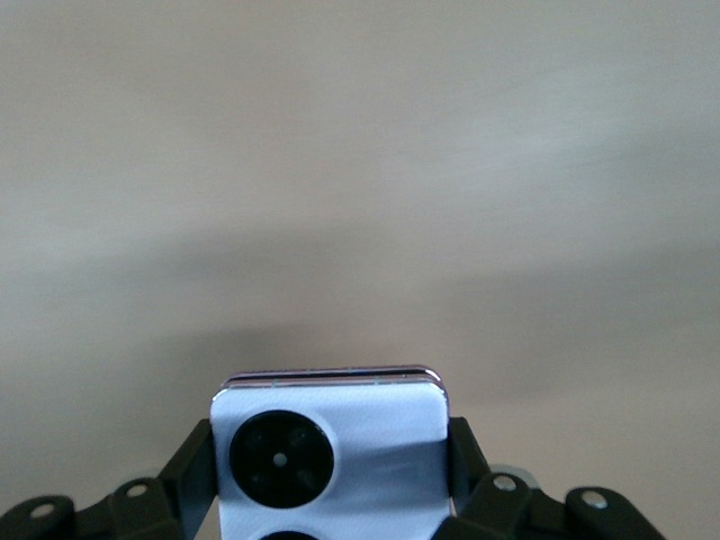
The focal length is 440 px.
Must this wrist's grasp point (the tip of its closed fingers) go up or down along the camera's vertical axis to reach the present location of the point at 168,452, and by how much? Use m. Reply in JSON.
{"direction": "down", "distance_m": 0.068}

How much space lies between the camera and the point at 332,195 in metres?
0.280

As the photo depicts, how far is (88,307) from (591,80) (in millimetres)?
358

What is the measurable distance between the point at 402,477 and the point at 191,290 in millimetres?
207

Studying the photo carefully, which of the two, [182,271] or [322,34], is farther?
[182,271]

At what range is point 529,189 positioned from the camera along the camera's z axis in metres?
0.279

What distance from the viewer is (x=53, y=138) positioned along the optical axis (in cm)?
27.5

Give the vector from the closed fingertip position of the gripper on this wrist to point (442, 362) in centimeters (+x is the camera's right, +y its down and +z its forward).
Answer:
(6.5, 0.2, 13.2)

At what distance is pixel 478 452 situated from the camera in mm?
126

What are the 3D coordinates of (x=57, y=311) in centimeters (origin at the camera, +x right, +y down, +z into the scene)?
(-20.5, 2.6, 29.0)

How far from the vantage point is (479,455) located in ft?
0.408

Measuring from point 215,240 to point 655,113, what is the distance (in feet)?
0.957

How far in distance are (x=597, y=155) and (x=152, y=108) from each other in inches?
11.18

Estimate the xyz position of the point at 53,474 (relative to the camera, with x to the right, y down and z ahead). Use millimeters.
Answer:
(-220, 144, 307)

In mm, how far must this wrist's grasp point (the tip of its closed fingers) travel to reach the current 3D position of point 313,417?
36

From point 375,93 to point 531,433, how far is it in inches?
9.92

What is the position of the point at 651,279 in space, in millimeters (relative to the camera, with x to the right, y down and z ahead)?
(192, 5, 287)

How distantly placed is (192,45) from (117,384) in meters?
0.229

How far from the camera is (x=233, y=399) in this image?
0.135m

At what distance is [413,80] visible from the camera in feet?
0.884

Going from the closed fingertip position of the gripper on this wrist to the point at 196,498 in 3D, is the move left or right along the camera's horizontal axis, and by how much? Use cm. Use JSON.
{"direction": "left", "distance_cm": 3.8}

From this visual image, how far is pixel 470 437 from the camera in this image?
13.5cm

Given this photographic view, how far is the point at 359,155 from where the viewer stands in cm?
27.6

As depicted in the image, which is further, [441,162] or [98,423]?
[98,423]

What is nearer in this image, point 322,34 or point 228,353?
point 322,34
